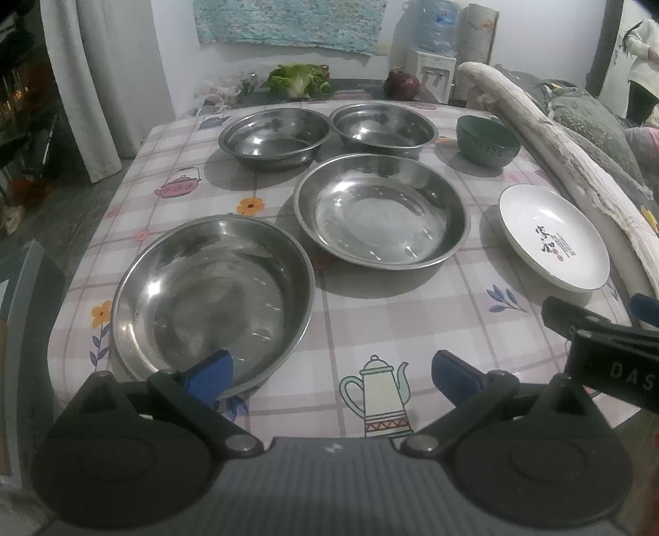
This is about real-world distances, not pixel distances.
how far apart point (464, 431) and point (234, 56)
Approximately 93.3 in.
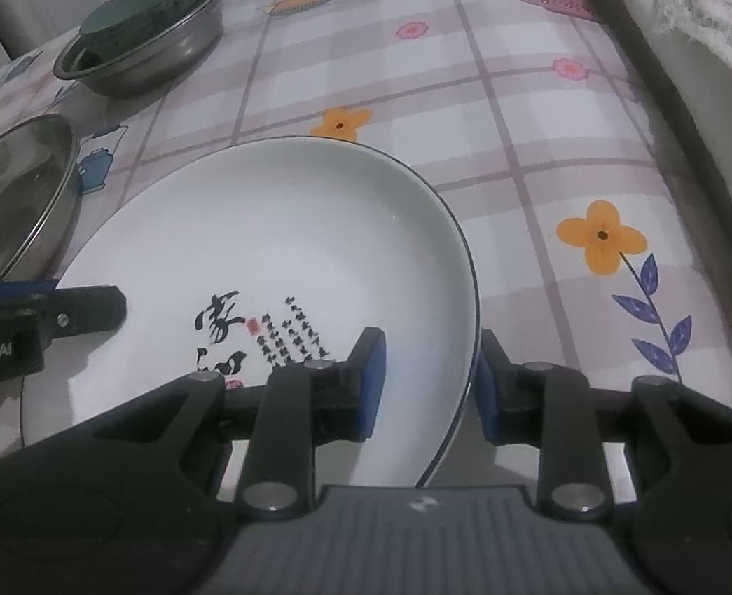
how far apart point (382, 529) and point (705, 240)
Approximately 7.7 in.
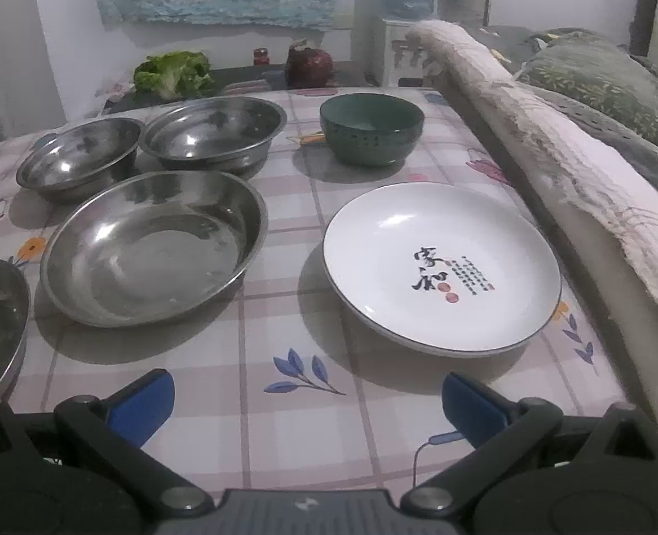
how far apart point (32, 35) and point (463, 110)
Approximately 68.1 in.
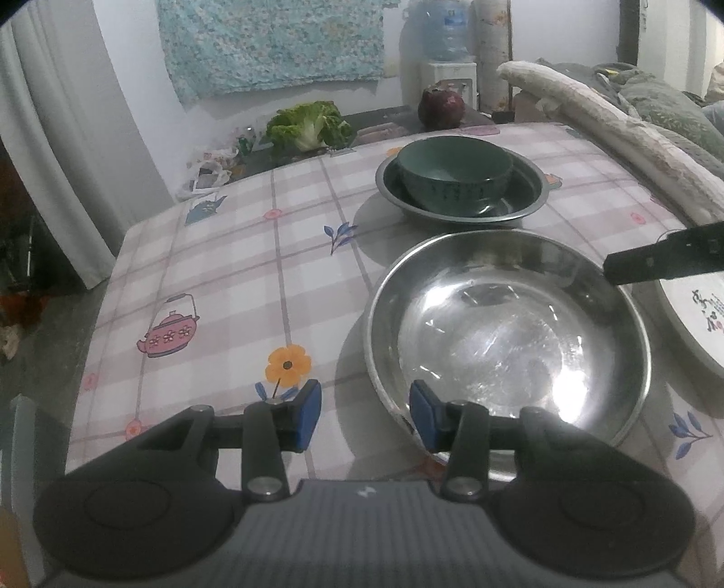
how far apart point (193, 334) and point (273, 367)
Approximately 3.7 in.
